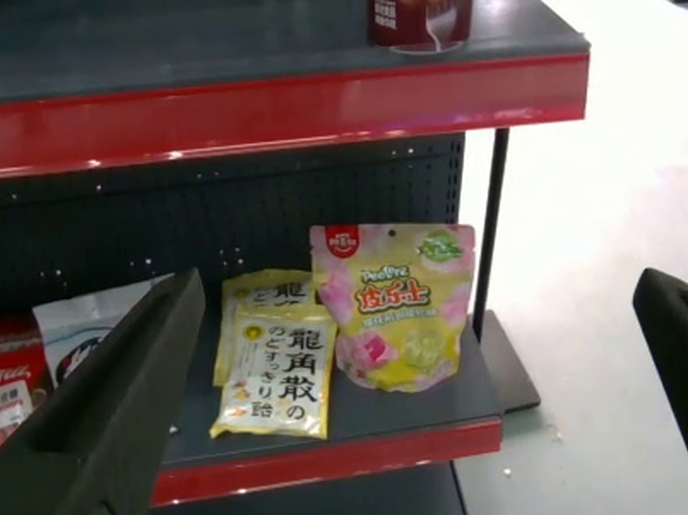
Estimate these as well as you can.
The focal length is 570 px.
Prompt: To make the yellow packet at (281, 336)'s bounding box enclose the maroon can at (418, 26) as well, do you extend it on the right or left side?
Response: right

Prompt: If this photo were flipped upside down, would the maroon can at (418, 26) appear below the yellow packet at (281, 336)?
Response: yes

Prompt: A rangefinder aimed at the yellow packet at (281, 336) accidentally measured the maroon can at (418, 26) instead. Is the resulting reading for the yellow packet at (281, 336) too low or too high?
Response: too low

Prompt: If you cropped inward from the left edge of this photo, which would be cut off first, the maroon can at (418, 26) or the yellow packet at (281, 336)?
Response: the yellow packet

